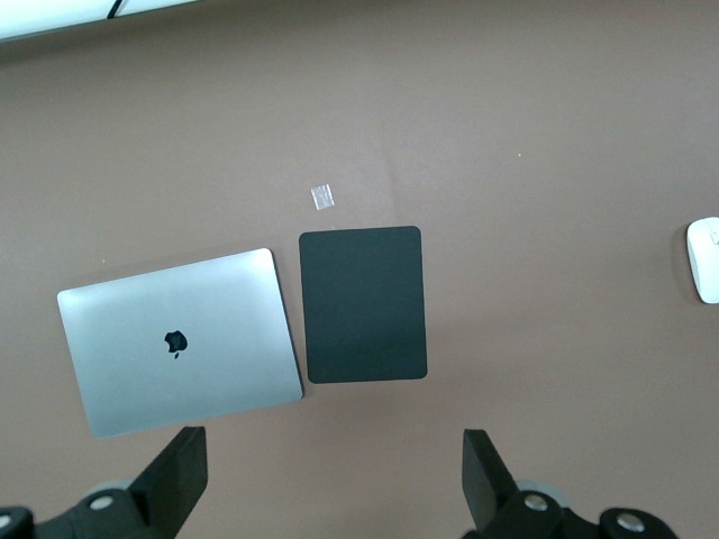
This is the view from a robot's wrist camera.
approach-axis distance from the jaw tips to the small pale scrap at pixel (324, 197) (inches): 16.9
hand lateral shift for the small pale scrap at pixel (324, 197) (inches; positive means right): -1.7
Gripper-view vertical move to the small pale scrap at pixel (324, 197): up
